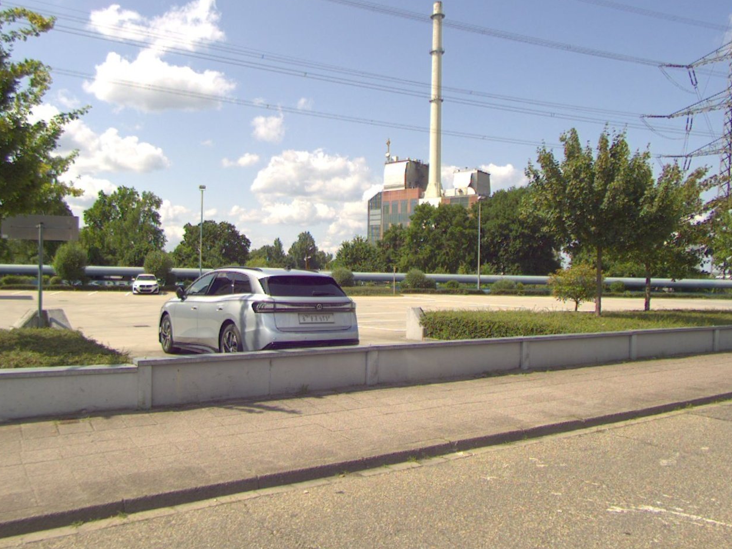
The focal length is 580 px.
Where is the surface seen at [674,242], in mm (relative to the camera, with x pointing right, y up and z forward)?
(8741, 873, 17755)

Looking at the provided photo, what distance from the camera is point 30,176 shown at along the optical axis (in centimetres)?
683

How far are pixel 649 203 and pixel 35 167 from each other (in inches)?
463

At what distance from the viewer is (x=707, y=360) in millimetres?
11065

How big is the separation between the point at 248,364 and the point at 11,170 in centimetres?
347

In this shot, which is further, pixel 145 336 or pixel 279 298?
pixel 145 336

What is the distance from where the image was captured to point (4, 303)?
2045 centimetres

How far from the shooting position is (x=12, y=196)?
23.2 feet

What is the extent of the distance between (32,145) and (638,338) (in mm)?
10810

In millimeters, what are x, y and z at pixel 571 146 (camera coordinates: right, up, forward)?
(4638, 2826, 13922)

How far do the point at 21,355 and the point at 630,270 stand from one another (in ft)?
248

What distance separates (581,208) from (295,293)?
779 cm

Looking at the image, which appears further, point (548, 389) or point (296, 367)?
point (548, 389)

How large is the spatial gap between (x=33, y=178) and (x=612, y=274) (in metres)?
69.3

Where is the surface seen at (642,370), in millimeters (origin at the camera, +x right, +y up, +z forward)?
(4275, -1442, 9655)

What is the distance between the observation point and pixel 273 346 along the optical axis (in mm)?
7633

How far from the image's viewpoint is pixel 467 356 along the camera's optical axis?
8861 mm

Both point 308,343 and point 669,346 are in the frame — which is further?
point 669,346

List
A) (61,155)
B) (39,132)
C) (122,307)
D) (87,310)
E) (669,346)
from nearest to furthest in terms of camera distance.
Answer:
(39,132) → (61,155) → (669,346) → (87,310) → (122,307)

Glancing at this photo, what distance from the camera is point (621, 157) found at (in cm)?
1305

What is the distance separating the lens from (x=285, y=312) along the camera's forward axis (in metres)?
7.85

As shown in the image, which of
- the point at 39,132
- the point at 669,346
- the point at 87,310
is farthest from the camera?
the point at 87,310

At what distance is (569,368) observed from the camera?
9.50 metres
